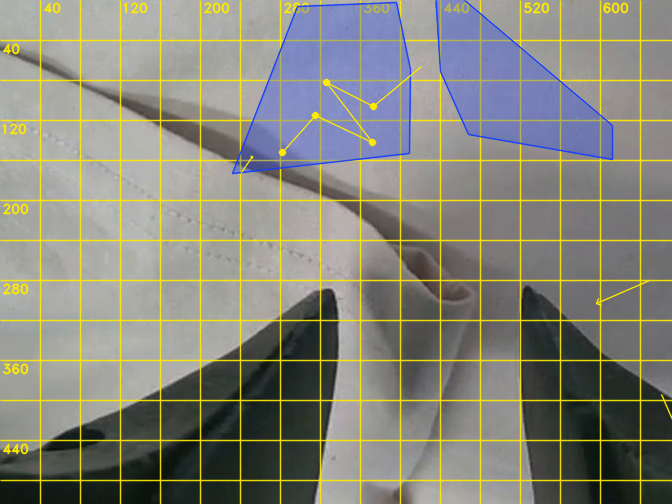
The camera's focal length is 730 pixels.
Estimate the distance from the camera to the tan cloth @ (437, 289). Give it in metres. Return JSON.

{"result_m": 0.164}

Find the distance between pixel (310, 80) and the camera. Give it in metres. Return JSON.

{"result_m": 0.156}

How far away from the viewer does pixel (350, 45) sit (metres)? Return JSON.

{"result_m": 0.150}

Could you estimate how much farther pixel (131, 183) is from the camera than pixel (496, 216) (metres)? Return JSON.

{"result_m": 0.026}

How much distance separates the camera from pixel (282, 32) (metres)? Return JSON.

{"result_m": 0.154}

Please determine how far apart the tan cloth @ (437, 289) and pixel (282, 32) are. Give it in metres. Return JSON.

{"result_m": 0.065}

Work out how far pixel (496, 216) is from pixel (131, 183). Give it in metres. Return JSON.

{"result_m": 0.087}

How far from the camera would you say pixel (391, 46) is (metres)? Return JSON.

{"result_m": 0.148}

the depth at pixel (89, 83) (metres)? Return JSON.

{"result_m": 0.174}

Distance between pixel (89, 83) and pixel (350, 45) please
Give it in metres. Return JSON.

{"result_m": 0.063}

